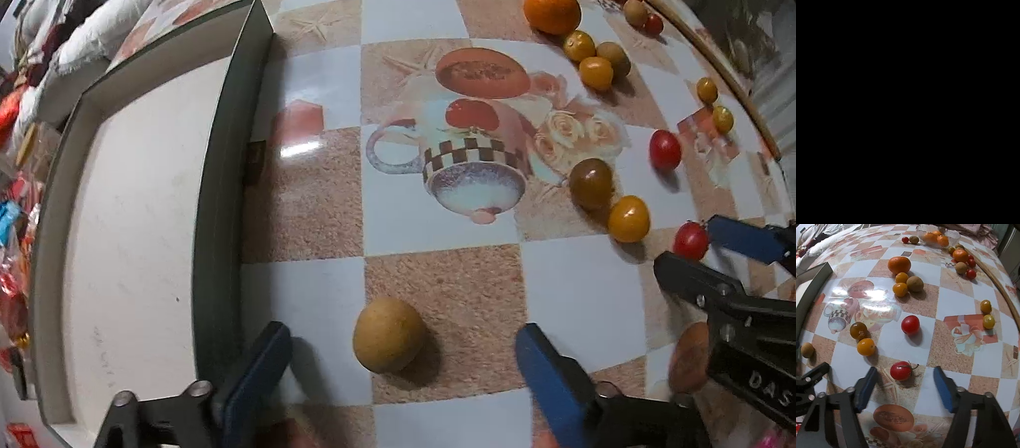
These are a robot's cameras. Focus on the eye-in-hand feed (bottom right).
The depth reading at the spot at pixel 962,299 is 151 millimetres.
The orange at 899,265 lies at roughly 139 millimetres from the camera.
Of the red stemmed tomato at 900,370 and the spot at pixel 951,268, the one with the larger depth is the spot at pixel 951,268.
